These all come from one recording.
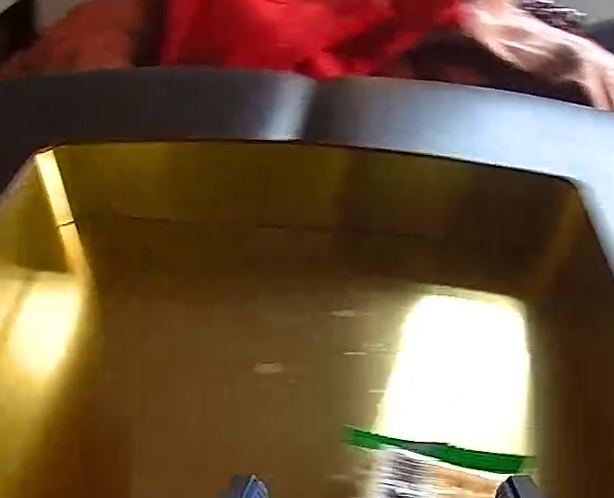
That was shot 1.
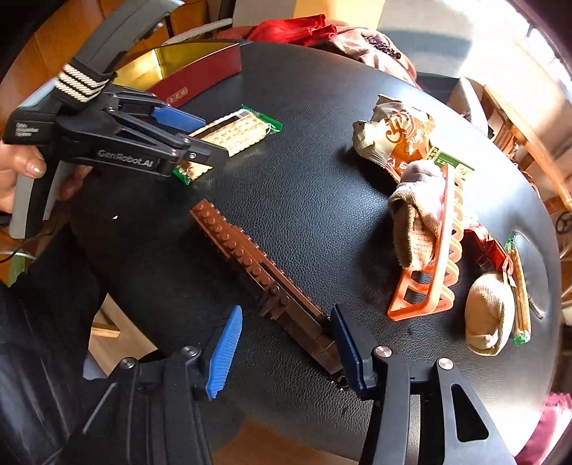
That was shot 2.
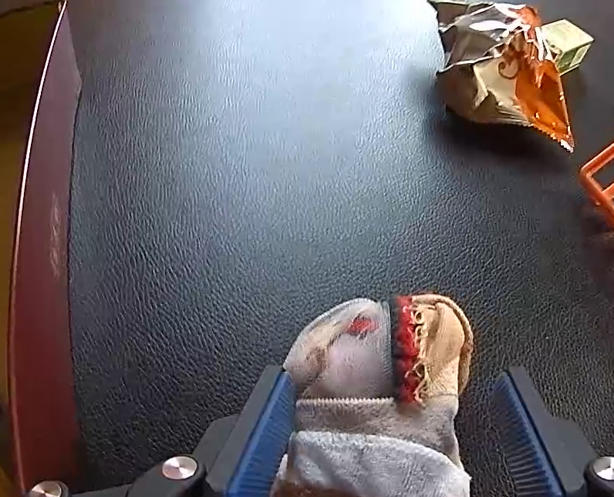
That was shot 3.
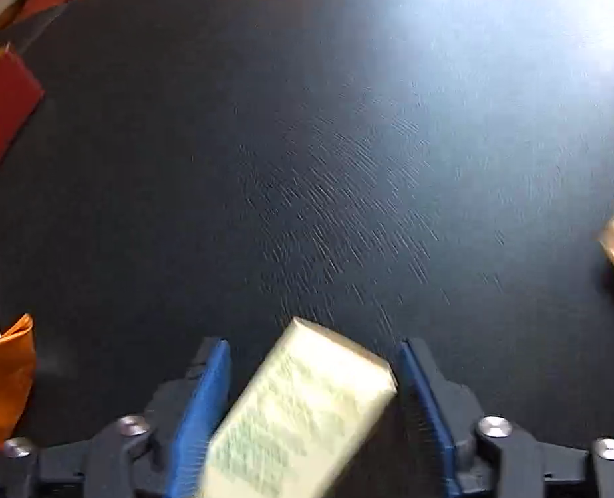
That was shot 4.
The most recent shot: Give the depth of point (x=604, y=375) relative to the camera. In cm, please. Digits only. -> 11.1
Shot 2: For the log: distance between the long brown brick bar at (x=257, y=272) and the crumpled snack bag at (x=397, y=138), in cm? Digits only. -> 17.3
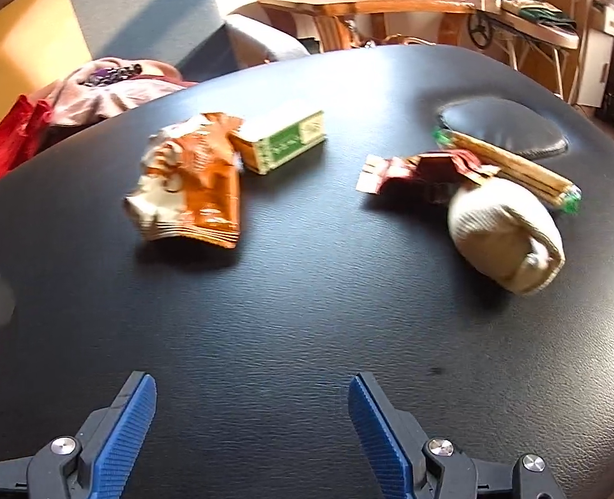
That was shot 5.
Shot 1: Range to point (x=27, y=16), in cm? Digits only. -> 94.2
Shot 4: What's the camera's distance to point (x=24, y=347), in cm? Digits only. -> 12.8
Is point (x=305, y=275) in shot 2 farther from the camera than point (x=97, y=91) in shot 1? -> No
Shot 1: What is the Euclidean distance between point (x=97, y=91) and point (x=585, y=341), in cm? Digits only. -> 40.9
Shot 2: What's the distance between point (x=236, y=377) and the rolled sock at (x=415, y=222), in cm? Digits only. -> 15.4
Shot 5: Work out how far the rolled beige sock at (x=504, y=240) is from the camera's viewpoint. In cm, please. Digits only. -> 14.9
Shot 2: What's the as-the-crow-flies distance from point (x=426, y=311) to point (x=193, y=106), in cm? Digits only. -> 32.8
